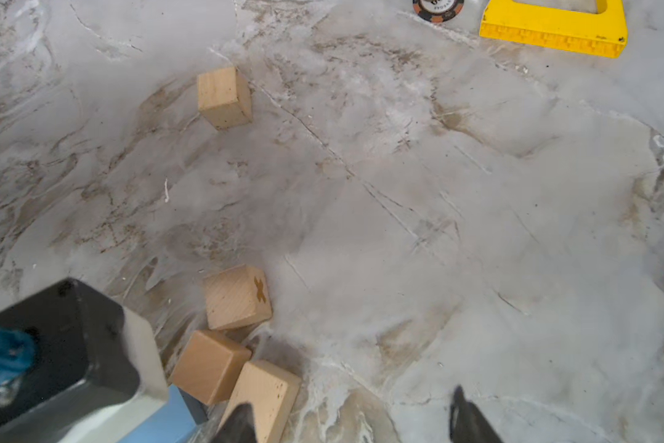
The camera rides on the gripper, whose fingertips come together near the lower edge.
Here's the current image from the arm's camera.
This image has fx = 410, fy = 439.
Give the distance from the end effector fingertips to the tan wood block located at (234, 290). 6.7 inches
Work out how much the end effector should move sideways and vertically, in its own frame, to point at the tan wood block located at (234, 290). left by 2.9 inches, down by 2.9 inches
